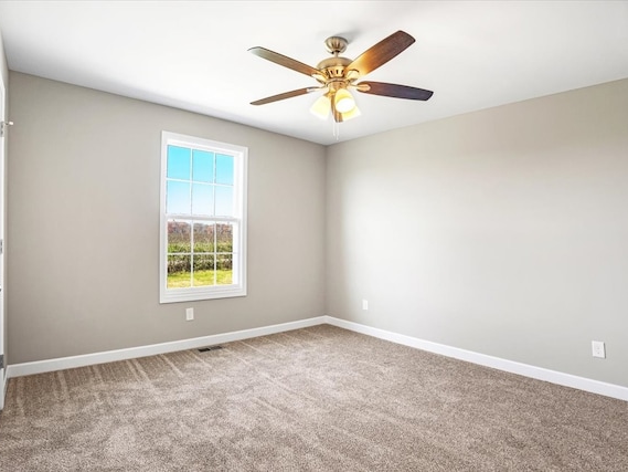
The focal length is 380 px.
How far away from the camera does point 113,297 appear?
3508 millimetres

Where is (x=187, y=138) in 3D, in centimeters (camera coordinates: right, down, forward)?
(-135, -103, 400)

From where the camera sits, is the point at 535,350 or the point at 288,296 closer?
the point at 535,350

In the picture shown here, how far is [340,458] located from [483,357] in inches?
88.6

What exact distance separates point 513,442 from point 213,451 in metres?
1.75

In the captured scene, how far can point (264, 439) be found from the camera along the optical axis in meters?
2.24

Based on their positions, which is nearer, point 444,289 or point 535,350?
point 535,350

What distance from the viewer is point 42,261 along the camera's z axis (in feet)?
10.3

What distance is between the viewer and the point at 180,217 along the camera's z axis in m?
4.01

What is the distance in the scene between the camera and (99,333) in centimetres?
343

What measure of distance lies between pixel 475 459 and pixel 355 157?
3.69m

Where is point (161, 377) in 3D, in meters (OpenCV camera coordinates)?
(-1.28, 1.18, 3.15)

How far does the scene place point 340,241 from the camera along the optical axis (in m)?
5.19

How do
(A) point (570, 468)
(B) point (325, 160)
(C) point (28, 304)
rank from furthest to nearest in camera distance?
1. (B) point (325, 160)
2. (C) point (28, 304)
3. (A) point (570, 468)

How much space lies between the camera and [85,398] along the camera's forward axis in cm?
270

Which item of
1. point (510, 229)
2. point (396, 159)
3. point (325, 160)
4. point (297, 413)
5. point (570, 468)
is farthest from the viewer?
point (325, 160)

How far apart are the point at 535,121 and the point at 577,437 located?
254 cm

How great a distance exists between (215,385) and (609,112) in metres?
3.84

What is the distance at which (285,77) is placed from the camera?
123 inches

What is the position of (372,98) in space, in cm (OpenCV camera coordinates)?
(55, -128, 358)

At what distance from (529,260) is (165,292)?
3505 mm

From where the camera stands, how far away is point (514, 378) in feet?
11.0

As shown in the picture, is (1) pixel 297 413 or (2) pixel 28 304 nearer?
(1) pixel 297 413
